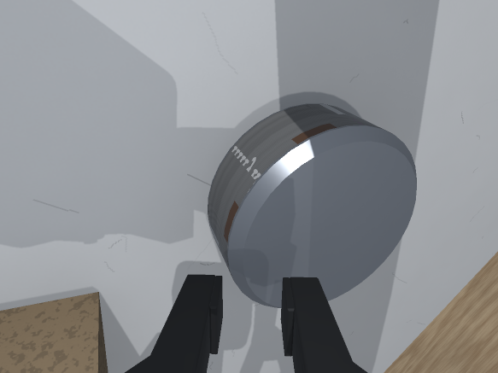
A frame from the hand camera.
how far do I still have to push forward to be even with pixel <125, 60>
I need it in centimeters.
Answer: 1.2cm
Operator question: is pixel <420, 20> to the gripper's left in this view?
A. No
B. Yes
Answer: A
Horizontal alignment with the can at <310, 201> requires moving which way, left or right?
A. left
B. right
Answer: B
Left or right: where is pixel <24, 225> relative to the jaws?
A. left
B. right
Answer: A
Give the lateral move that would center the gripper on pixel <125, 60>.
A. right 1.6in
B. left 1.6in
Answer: B
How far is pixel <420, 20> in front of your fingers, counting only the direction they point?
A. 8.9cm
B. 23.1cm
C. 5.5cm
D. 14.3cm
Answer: C
